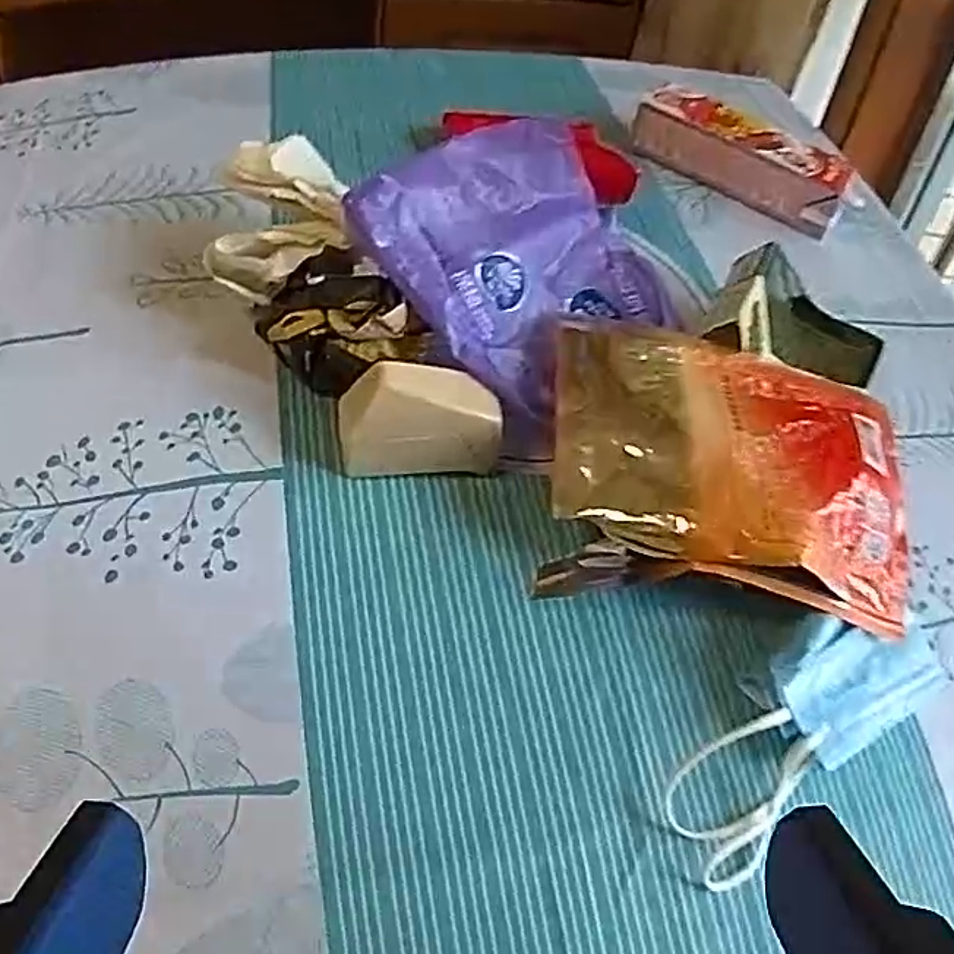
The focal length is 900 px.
Operator: Suppose a toy car drives from the glossy orange-and-gold foil pouch straight to the photo's left side. Does it have to cross the middle of the photo?
Robot: Yes
Operator: Which way, left or right in the camera's view, would the glossy orange-and-gold foil pouch move if kicked on the side turned away from the black-and-gold wrapper?
Robot: Left
